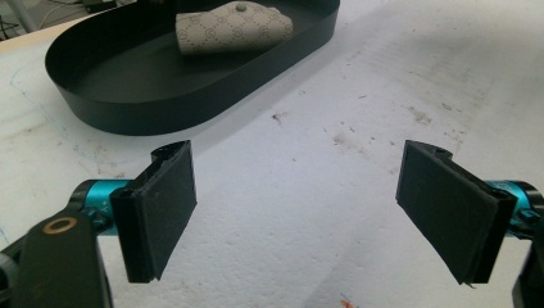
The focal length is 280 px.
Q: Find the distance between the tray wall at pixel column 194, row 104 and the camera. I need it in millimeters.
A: 193 millimetres.
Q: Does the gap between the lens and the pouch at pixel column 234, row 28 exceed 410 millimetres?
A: Nope.
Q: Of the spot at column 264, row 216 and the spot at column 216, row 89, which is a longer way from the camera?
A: The spot at column 216, row 89.
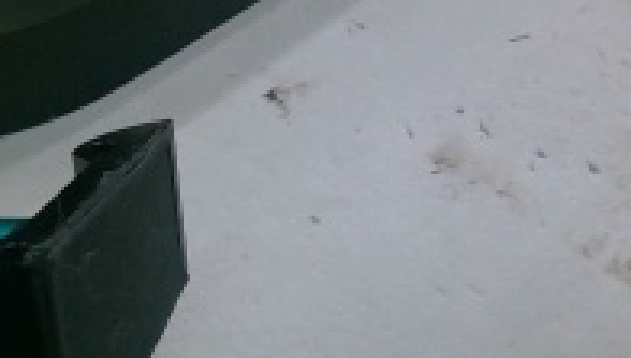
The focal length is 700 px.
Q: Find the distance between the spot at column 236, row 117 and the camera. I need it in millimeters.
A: 193 millimetres.
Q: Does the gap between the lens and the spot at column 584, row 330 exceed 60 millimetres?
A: Yep.
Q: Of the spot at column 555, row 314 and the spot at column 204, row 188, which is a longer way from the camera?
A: The spot at column 204, row 188.
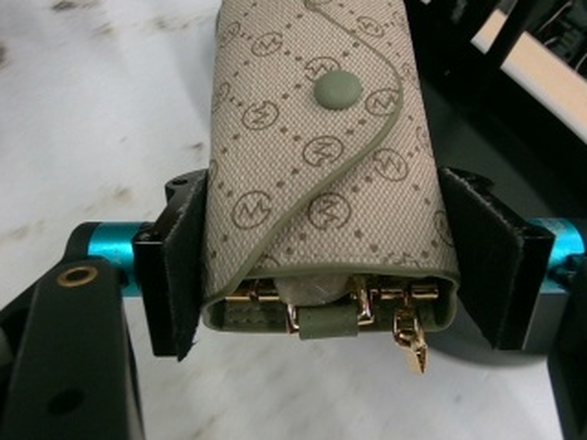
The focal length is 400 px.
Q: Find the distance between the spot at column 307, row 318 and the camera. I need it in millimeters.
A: 91 millimetres.
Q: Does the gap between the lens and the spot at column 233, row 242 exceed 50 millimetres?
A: Yep.
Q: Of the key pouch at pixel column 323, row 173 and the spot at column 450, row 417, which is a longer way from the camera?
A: The spot at column 450, row 417.
